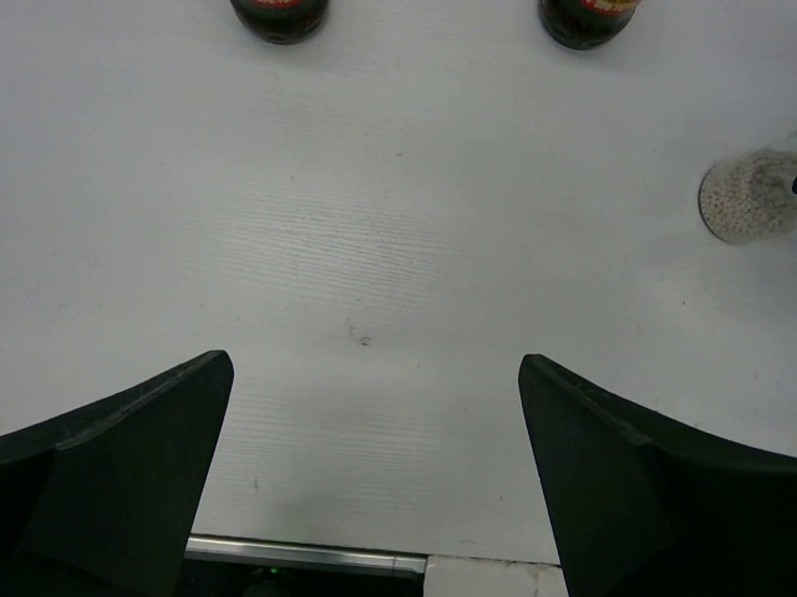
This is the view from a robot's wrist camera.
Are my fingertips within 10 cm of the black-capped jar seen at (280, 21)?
No
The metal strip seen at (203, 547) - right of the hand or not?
No
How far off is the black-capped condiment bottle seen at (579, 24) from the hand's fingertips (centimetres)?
29.6
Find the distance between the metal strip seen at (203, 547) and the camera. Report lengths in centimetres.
31.2
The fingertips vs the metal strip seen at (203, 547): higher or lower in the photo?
Higher
